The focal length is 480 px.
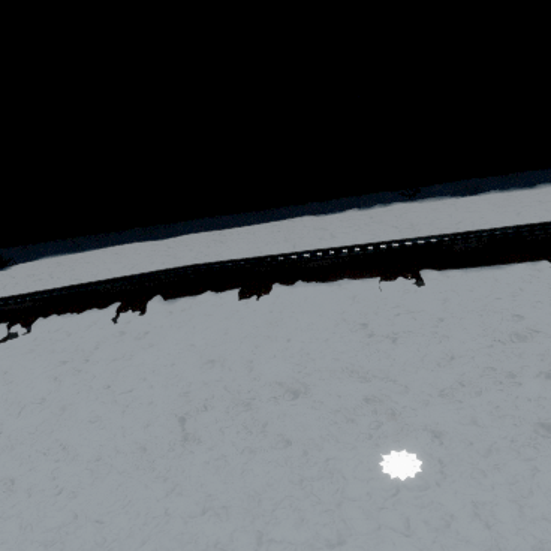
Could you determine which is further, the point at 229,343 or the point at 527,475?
the point at 229,343

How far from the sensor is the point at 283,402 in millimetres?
2202

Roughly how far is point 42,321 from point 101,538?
1990mm

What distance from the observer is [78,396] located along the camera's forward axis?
2.50 metres

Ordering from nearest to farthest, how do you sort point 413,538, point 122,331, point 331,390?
point 413,538, point 331,390, point 122,331

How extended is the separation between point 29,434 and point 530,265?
277cm

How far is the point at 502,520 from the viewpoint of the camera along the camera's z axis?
1573 millimetres

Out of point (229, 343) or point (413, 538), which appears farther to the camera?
point (229, 343)

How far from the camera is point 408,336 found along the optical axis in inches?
96.3

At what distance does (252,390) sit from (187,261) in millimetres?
1675

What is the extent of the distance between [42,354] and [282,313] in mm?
1514

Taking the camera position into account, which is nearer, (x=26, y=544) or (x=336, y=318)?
(x=26, y=544)

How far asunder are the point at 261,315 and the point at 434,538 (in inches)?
58.4

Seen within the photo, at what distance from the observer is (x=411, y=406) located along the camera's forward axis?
206 centimetres

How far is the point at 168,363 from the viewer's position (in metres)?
2.62

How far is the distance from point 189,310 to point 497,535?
2.03 m

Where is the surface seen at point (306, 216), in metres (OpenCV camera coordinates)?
(0.26, -0.55, 4.40)

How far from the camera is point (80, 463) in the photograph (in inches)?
81.7

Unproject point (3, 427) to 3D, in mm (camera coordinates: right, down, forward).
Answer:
(-1380, 763, 2393)

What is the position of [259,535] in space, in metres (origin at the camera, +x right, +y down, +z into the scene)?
(-0.06, 0.84, 1.66)

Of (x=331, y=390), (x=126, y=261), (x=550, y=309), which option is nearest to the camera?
(x=331, y=390)

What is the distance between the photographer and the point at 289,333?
104 inches

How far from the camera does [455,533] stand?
5.15 feet
